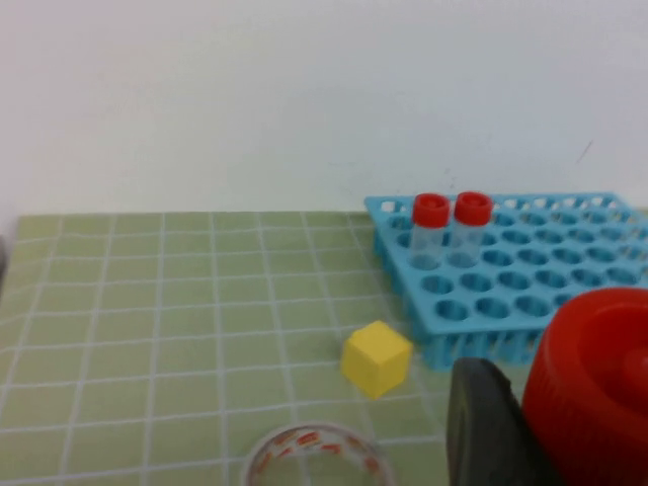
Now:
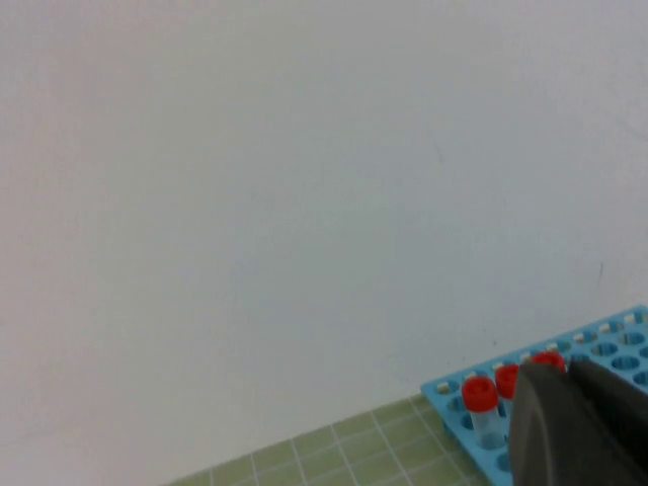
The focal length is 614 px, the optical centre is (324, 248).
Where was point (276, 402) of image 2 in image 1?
[206, 168]
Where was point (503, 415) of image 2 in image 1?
[446, 244]
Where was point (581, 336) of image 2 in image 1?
[543, 201]
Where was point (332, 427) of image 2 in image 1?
[257, 214]
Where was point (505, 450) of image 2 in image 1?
[434, 274]
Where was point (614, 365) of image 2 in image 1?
[568, 234]
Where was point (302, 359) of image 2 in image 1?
[247, 130]
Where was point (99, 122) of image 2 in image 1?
out of view
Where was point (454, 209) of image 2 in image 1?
[471, 14]
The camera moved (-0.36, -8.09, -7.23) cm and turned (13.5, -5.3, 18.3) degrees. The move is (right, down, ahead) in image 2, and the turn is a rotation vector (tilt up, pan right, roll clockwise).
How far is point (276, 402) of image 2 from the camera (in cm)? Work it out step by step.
In image 1: (206, 168)
Lens distortion: small
Corrected for the turn = (206, 168) rotated by (-13.5, 5.3, -18.3) degrees = (267, 343)
Parallax in y = 343 − 402 = -59 px
Pixels from centre = 343 − 248 = 95 px
Depth = (focal length × move down − pixels from centre × move ahead) / parallax = (614 × (-8.09) − 95 × (-7.23)) / (-59) = (-4967.26 − (-686.85)) / (-59) = -4280.41 / (-59) = 72.5 cm
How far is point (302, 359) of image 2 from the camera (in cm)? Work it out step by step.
In image 1: (247, 130)
Lens distortion: small
Corrected for the turn = (247, 130) rotated by (-13.5, 5.3, -18.3) degrees = (294, 295)
Parallax in y = 295 − 359 = -64 px
Pixels from centre = 295 − 248 = 47 px
Depth = (focal length × move down − pixels from centre × move ahead) / parallax = (614 × (-8.09) − 47 × (-7.23)) / (-64) = (-4967.26 − (-339.81)) / (-64) = -4627.45 / (-64) = 72.3 cm
